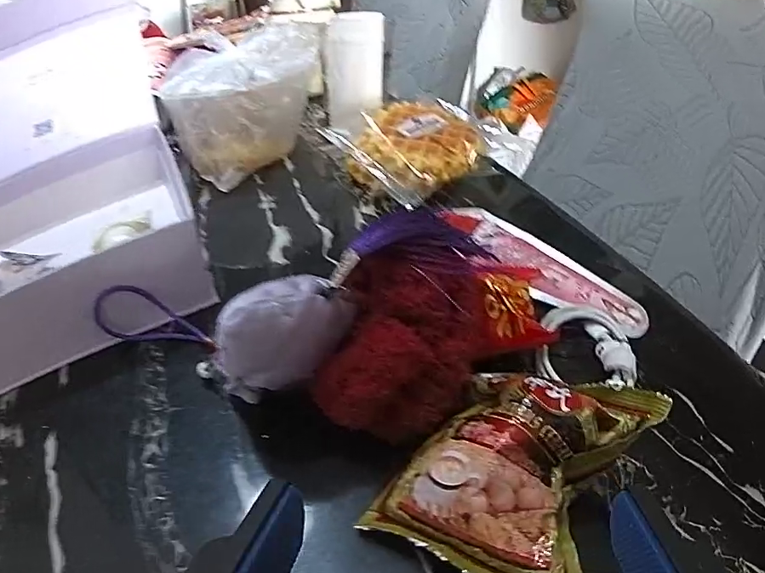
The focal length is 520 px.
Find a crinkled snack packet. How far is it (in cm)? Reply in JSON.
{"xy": [485, 494], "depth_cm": 16.8}
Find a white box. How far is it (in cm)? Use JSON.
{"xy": [59, 152], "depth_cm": 33.4}
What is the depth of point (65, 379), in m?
0.235
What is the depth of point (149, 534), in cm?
17.8
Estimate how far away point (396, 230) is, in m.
0.204
